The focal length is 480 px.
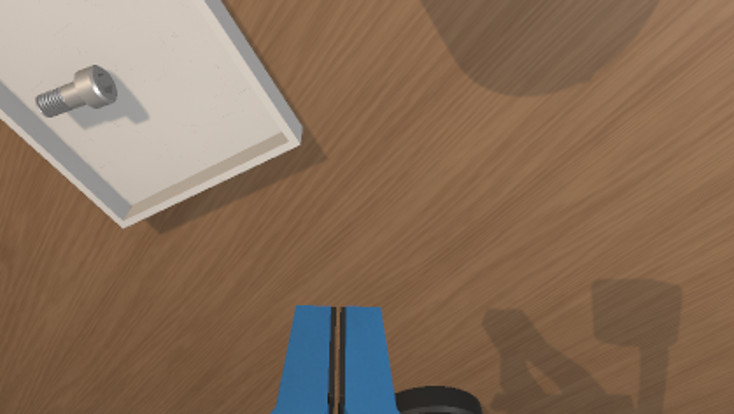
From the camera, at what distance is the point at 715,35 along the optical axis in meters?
0.209

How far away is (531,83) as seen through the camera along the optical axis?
217 mm

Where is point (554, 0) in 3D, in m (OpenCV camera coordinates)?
(0.071, -0.078, 0.196)

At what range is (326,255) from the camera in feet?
0.903

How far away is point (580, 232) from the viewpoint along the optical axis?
273 millimetres

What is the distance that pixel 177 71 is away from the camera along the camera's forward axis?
0.201m

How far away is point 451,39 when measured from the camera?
203 mm

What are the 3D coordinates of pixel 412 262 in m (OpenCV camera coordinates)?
(0.026, 0.033, 0.282)

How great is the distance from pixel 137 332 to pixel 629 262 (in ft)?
1.030

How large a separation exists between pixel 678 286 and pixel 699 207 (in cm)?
6.5

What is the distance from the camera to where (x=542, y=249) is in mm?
280

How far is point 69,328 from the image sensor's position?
0.307 m

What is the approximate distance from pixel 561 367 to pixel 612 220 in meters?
0.144
